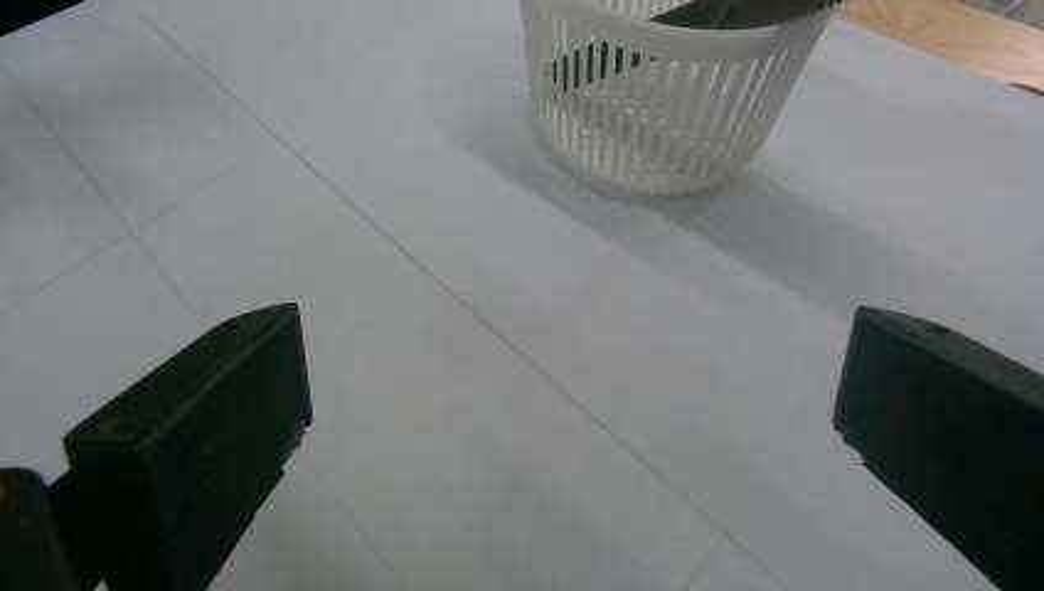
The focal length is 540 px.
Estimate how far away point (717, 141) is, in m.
0.233
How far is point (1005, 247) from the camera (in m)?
0.241
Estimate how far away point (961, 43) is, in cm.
34.5
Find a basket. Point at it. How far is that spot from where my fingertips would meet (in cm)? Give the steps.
Where the fingertips would meet: pixel (563, 326), depth ≈ 11.2 cm
Basket: pixel (658, 94), depth ≈ 21.2 cm
Ahead = object depth - fingertip depth = 21.2 - 11.2 = 10.0 cm
Right of the fingertips ≈ 4.6 cm
Down from the fingertips ≈ -8.6 cm
Straight-line distance = √(ahead² + right² + down²) = √(10.0² + 4.6² + (-8.6)²) = 14.0 cm
